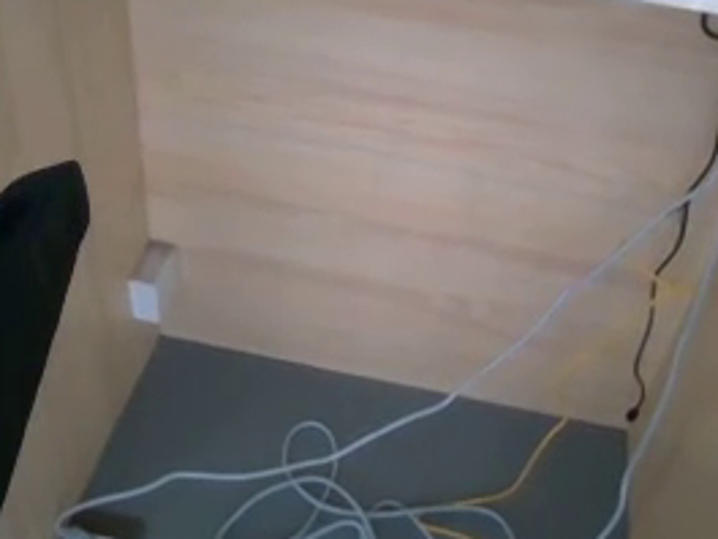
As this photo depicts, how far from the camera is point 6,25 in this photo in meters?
0.76

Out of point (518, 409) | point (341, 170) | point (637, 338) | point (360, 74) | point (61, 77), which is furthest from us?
point (518, 409)

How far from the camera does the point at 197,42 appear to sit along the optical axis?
3.336ft

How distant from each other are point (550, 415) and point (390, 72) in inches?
24.34

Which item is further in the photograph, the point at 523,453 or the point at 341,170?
the point at 523,453

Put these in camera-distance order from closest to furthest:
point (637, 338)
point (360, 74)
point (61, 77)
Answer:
point (61, 77) → point (360, 74) → point (637, 338)

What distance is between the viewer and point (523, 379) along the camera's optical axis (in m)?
1.33

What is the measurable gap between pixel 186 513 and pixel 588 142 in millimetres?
713

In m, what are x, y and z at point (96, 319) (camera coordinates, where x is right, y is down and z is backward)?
(-0.333, 0.062, -1.145)

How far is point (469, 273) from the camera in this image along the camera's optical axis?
1.20 metres

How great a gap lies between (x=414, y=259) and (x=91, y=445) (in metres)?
0.50

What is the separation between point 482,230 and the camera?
114.1 centimetres

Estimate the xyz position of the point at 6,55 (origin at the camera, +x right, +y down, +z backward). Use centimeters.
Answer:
(-30.6, -18.6, -77.2)

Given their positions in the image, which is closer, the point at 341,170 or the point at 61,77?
the point at 61,77

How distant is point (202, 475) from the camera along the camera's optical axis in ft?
3.77

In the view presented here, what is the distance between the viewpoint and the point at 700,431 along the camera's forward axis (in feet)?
3.40

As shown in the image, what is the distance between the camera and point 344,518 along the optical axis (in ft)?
4.05

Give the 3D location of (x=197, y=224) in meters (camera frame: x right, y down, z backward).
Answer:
(-0.221, -0.062, -1.227)

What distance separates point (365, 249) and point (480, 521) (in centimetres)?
40.4

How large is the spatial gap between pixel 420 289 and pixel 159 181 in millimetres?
380

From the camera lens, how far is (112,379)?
4.110ft

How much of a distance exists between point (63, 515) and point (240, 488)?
0.758ft

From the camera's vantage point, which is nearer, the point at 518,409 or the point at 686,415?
the point at 686,415
